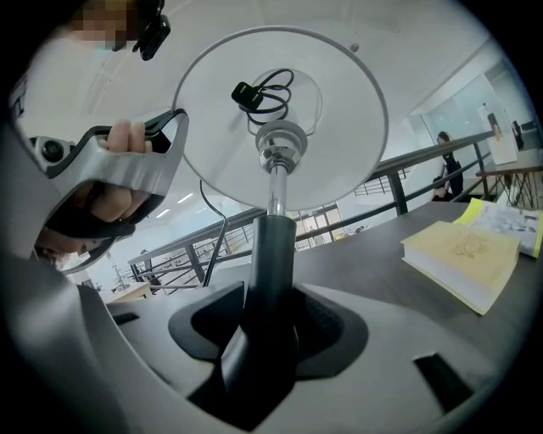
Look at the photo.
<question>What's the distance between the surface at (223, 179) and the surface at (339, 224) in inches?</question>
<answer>about 27.0 inches</answer>
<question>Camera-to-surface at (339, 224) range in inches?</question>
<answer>about 26.6 inches</answer>
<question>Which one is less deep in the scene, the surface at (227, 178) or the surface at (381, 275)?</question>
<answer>the surface at (227, 178)</answer>
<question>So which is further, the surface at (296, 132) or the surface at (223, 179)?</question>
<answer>the surface at (223, 179)</answer>
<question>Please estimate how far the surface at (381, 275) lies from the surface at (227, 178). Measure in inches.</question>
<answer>about 14.5 inches</answer>
